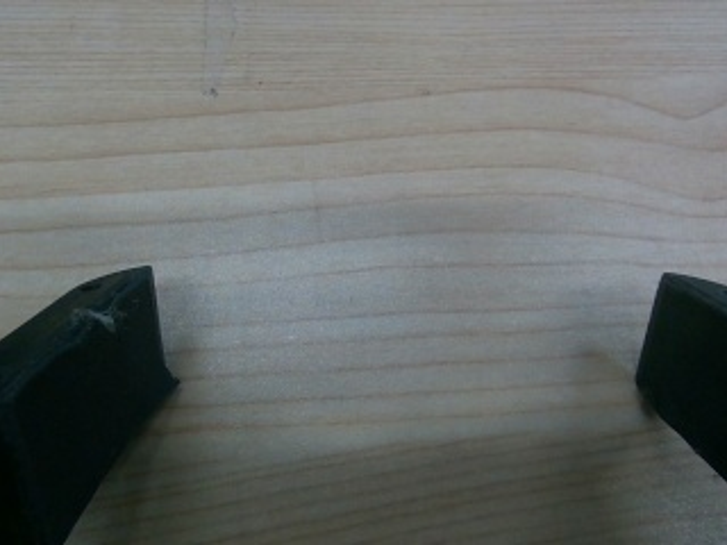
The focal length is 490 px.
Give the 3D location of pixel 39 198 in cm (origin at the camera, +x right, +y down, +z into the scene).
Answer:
(-7.7, -1.8, 11.5)

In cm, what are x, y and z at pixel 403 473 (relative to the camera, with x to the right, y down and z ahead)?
(0.7, 3.7, 9.2)

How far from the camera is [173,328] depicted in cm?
10.3

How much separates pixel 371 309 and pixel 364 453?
0.029 m

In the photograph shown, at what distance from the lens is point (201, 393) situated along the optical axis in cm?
9.7

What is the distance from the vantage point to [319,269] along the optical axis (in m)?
0.109

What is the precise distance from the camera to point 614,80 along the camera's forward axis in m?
0.133

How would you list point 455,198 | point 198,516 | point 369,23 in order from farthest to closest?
point 369,23
point 455,198
point 198,516

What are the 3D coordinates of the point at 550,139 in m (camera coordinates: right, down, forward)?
(0.047, -0.033, 0.124)

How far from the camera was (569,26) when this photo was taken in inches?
5.56

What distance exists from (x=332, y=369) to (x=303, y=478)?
0.83 inches

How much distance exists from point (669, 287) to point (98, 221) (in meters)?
0.116

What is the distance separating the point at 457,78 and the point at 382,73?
2.0 cm

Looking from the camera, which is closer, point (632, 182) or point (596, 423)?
point (596, 423)

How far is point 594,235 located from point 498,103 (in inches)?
1.68

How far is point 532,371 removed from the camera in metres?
0.100

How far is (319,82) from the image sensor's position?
5.16 inches

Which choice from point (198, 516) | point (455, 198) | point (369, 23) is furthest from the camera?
point (369, 23)

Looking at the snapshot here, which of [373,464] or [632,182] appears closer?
[373,464]

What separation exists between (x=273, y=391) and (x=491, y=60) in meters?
0.104

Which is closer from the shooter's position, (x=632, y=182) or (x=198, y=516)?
(x=198, y=516)

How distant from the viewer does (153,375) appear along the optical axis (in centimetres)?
8.2

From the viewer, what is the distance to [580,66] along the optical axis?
5.30 inches
